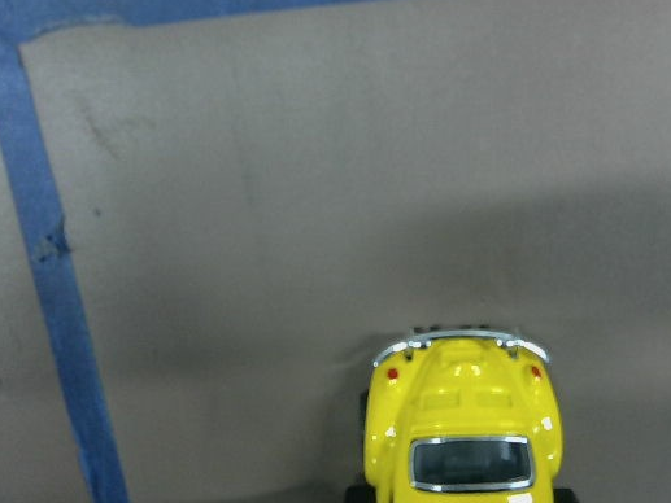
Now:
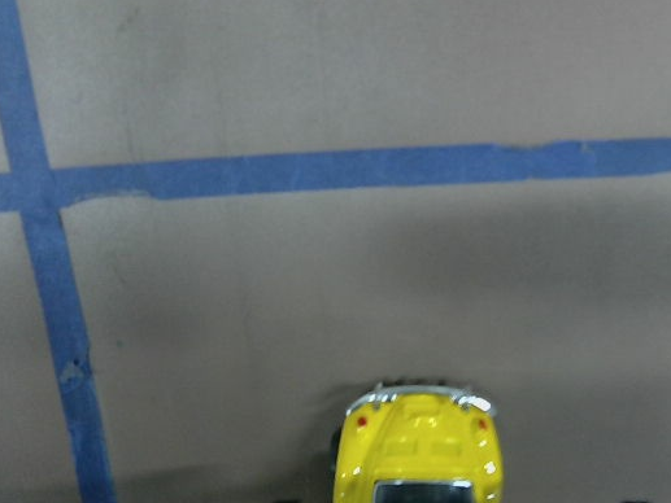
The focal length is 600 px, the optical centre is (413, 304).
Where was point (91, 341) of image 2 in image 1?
[66, 211]
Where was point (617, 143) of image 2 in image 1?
out of view
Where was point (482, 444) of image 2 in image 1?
moved
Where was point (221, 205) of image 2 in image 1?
[210, 32]
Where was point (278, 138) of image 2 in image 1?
out of view
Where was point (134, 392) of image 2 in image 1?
[119, 274]
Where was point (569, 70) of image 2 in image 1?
out of view
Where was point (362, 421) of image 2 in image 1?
moved
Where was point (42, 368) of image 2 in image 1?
[11, 246]
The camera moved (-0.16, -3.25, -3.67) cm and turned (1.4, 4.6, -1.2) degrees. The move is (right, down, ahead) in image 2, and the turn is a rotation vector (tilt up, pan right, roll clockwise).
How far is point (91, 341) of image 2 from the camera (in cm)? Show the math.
In image 1: (66, 211)
Lens distortion: small
Corrected for the turn = (66, 211) rotated by (-1.4, -4.6, 1.2) degrees = (2, 213)
Disparity in y = 213 - 341 = -128 px
Pixels from centre = 213 - 304 = -91 px
Depth = (focal length × move down - pixels from centre × move ahead) / disparity = (600 × (-3.25) - (-91) × (-3.67)) / (-128) = (-1950 - 333.97) / (-128) = -2283.97 / (-128) = 17.8 cm
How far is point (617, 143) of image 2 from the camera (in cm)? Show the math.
In image 1: out of view, so can't triangulate
Depth ≈ 17.9 cm
